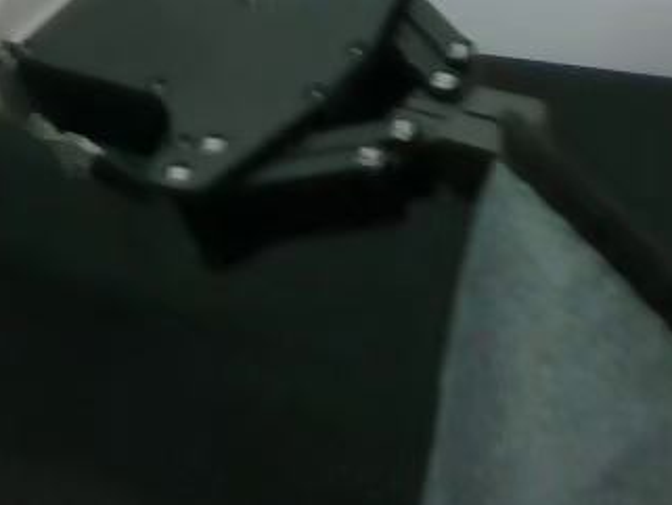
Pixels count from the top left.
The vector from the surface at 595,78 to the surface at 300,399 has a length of 313 mm.
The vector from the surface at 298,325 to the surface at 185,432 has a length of 73 mm.
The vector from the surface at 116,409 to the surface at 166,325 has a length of 47 mm.
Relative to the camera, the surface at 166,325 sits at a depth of 521 mm.
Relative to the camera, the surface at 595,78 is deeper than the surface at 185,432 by 237 mm.
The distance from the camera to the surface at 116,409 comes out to 487 mm.
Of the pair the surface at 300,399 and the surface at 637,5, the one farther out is the surface at 637,5.
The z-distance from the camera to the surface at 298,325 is 536 mm.
